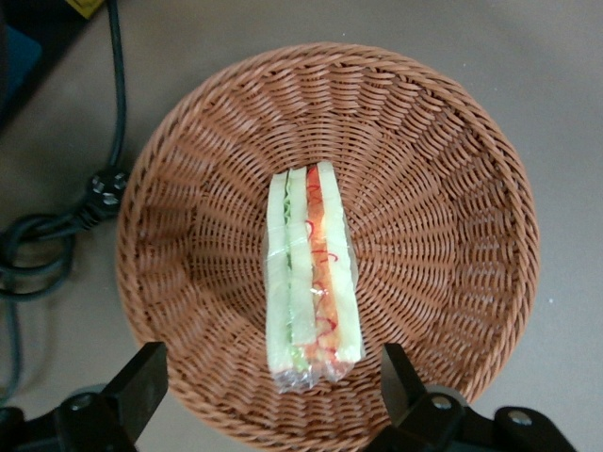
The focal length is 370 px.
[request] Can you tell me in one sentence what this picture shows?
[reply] A wrapped sandwich lies in a round brown woven basket on a grey surface, with black gripper fingers at the bottom edge and a dark cable on the left.
[request] The round reddish-brown woven wicker basket at (x=444, y=169) — how far ahead of the fingertips along the approach axis? Report lengths in cm. Digits only.
[reply] 13.5
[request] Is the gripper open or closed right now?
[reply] The gripper is open.
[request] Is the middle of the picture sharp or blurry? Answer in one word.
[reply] Sharp
[request] how much to move the arm left or right and up or down so it lines up with the round reddish-brown woven wicker basket at (x=444, y=169)
Report lengths in cm. Digits only. Positive means right and up.
[reply] (12.2, 7.9)
